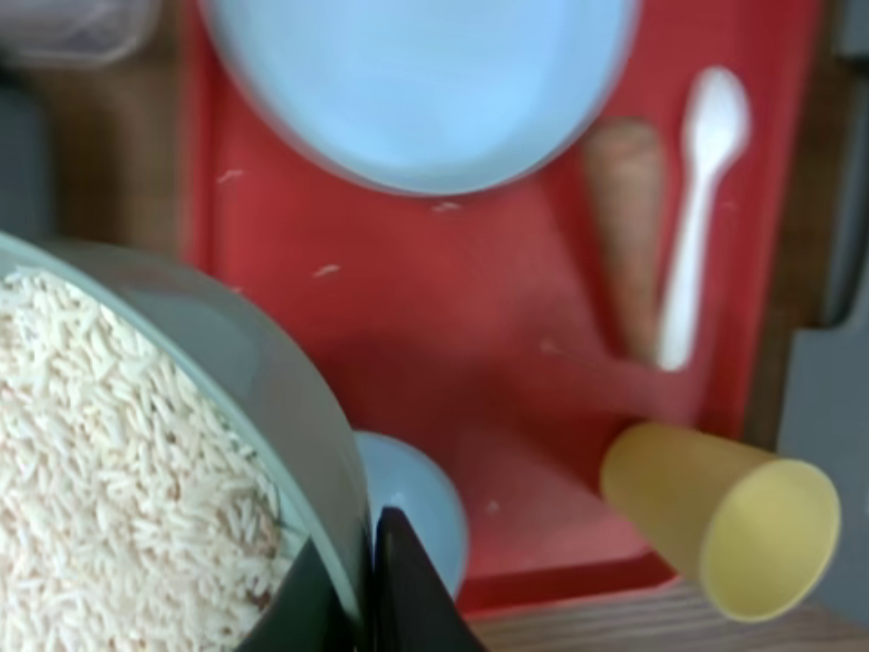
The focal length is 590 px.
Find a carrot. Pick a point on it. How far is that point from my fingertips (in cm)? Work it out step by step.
Where the fingertips would meet: at (362, 536), depth ≈ 9.5 cm
Carrot: at (623, 151), depth ≈ 25.9 cm
Forward = object depth - fingertip depth = 25.9 - 9.5 = 16.4 cm
Right of the fingertips ≈ 11.4 cm
Down from the fingertips ≈ -11.2 cm
Distance = √(forward² + right² + down²) = √(16.4² + 11.4² + (-11.2)²) = 22.9 cm
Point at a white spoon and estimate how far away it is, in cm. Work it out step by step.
Location: (716, 134)
Edge pixels: (668, 370), (728, 70)
Apparent size = √((728 - 668)² + (370 - 70)²) = 306 px
Actual size ≈ 15.8 cm
Depth = focal length × actual size / apparent size = 590 × 15.8 / 306 = 30.5 cm
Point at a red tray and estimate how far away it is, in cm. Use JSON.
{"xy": [437, 299], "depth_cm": 28.3}
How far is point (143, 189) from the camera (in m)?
0.244
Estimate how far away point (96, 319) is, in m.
0.113
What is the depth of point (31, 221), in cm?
23.4
